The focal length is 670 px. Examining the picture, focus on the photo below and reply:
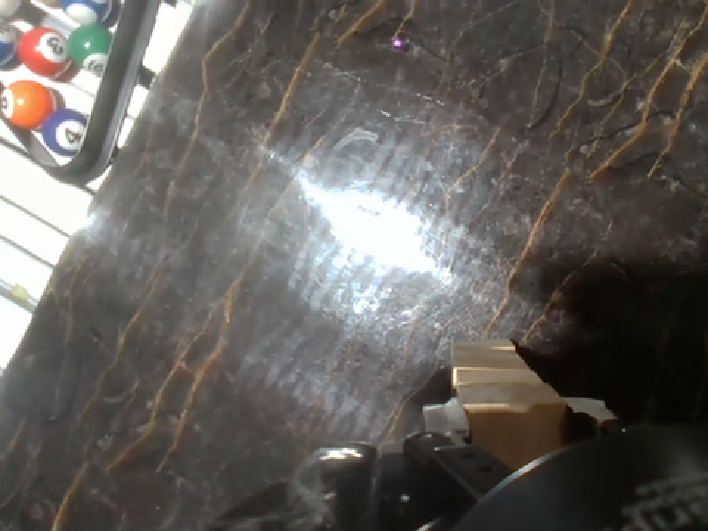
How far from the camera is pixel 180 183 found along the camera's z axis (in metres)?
0.362

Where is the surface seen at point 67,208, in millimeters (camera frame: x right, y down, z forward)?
(-156, -31, 376)

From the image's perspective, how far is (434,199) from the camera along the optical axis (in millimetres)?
344

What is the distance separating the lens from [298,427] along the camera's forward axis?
13.94 inches

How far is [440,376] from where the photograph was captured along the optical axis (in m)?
0.344

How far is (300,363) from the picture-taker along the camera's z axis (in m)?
0.354

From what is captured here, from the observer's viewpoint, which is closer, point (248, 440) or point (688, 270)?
point (688, 270)

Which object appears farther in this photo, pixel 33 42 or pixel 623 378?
pixel 33 42

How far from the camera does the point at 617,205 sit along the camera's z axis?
13.02 inches

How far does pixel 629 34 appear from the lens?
1.082 feet

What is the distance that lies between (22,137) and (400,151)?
201 millimetres

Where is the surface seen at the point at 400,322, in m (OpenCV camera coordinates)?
(0.024, 0.030, 0.346)

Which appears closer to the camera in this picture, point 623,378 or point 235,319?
point 623,378

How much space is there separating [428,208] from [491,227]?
0.034m

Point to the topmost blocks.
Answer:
[506,397]

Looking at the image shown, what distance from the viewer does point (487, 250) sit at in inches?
13.38

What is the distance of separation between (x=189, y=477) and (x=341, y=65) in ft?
0.760

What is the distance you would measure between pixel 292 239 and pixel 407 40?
0.391ft
